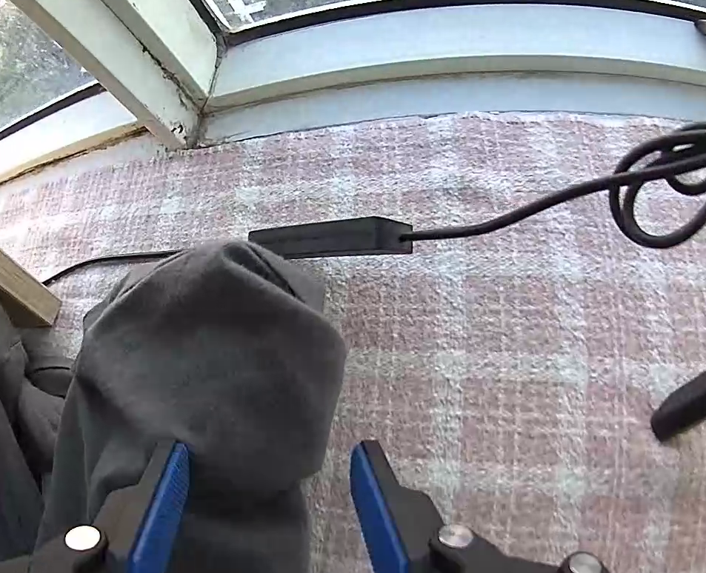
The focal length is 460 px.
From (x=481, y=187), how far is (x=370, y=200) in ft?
0.163

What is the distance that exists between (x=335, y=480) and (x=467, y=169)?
0.142 metres

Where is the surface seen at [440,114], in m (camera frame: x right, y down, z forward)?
(0.045, -0.084, 0.209)

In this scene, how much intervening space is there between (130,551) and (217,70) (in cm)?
27.0

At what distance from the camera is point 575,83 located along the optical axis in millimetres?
197

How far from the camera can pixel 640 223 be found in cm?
16.5

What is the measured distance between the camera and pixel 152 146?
10.25 inches

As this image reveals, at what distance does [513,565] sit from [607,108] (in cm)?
20.6

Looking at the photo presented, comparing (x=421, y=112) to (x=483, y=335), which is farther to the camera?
(x=421, y=112)

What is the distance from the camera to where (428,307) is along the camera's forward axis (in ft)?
0.577

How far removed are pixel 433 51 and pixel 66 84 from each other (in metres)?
0.289

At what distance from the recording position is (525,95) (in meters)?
0.202

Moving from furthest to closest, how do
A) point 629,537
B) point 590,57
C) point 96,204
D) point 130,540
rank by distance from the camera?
point 96,204
point 590,57
point 629,537
point 130,540

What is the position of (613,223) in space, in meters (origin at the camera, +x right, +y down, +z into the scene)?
(0.111, -0.028, 0.168)

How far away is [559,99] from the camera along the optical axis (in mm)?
196

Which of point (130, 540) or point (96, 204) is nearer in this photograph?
point (130, 540)

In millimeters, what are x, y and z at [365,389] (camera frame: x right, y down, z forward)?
(5, 39, 170)

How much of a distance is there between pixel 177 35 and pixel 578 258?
0.775 feet

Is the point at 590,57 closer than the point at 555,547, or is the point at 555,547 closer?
the point at 555,547

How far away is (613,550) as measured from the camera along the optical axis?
0.403ft

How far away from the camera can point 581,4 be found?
0.205 meters

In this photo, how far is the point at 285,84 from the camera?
0.238 m

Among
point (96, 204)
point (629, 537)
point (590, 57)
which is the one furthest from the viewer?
point (96, 204)
